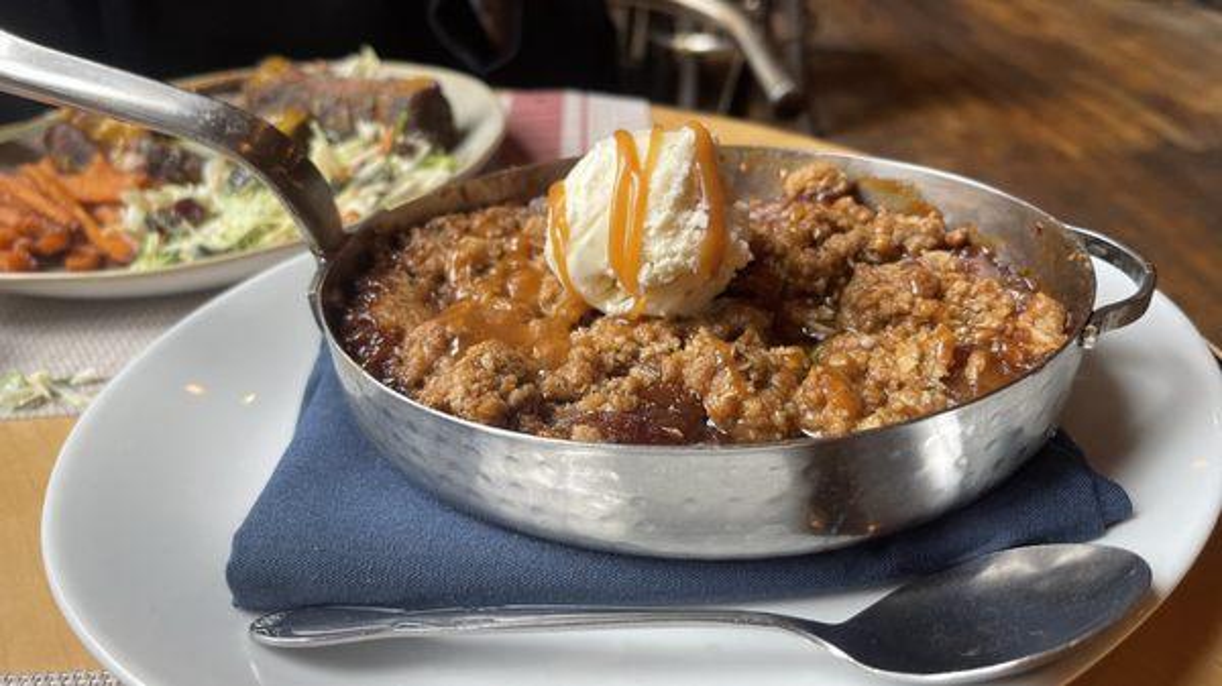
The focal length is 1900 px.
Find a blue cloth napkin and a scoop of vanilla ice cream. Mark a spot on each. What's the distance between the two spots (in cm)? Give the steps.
Blue cloth napkin: at (485, 562), depth: about 42.4 cm
Scoop of vanilla ice cream: at (660, 231), depth: about 45.4 cm
Difference in the image plane: about 8.6 cm
Depth difference = 45.4 - 42.4 = 3.0 cm
Distance = sqrt(difference in the image plane^2 + depth difference^2) = sqrt(8.6^2 + 3.0^2) = 9.1 cm
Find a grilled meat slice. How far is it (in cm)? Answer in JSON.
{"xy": [351, 100], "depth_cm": 69.3}
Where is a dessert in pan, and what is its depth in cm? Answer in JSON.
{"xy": [695, 308], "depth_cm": 46.6}
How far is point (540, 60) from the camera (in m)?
0.923
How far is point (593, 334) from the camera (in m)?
0.459
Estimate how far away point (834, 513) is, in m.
0.411
